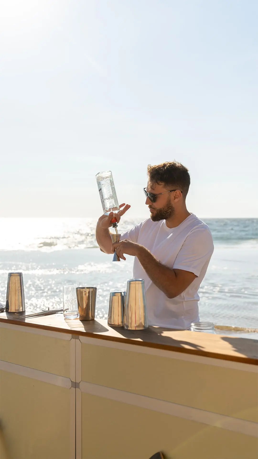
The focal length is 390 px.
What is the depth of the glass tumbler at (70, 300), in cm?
187.2
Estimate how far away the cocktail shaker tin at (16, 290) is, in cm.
216.6
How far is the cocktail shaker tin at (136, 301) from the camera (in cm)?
165.8
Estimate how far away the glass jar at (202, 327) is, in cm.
164.2
